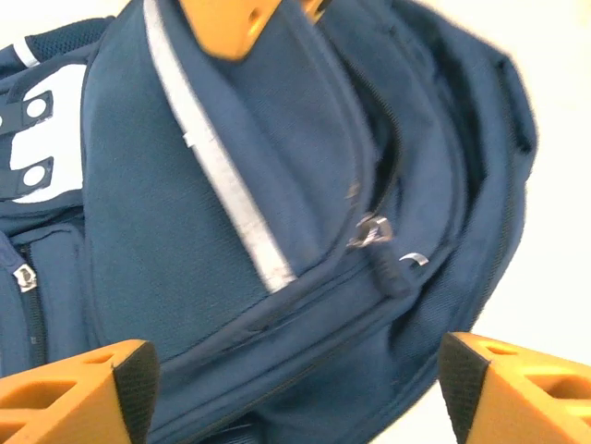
the surface at (521,376) / the surface at (467,363) distance - 12 mm
the surface at (60,138) to the surface at (63,20) dist - 264 mm
the surface at (574,36) distance to camera - 272 mm
depth of the surface at (59,37) - 285 mm
measured depth of the surface at (60,138) - 234 mm
distance camera to the surface at (220,66) - 120 mm
the surface at (63,20) behind the surface at (467,363) (depth) - 325 mm
the surface at (521,376) z-depth - 67 mm
